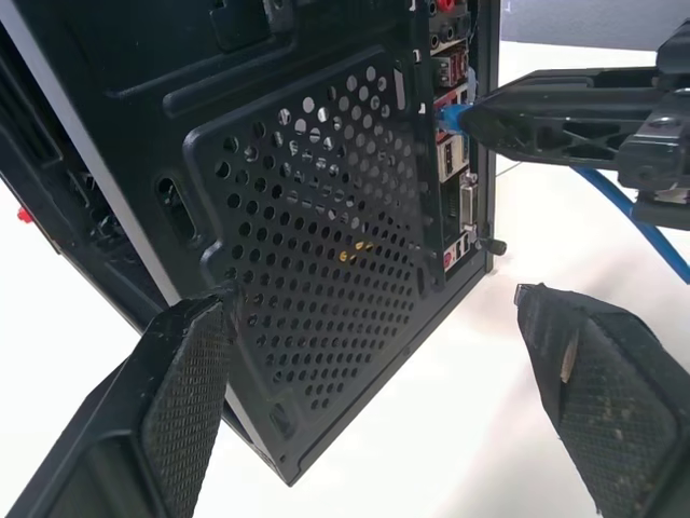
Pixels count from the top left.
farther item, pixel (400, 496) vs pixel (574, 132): pixel (400, 496)
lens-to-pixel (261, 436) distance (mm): 174
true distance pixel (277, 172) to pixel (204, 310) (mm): 72
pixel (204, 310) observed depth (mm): 81
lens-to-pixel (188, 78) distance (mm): 112
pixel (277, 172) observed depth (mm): 141
